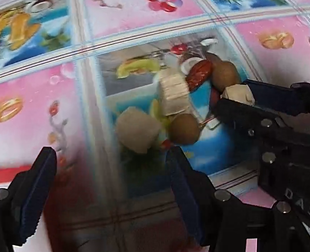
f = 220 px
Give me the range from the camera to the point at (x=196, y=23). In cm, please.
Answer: 21.0 centimeters
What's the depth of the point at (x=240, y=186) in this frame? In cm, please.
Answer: 14.8 centimeters
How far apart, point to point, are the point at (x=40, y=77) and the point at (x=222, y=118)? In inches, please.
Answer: 6.4 inches
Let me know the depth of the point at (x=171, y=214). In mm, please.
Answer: 141 millimeters
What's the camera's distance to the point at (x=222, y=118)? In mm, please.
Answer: 168 millimeters
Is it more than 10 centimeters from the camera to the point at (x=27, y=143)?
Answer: Yes
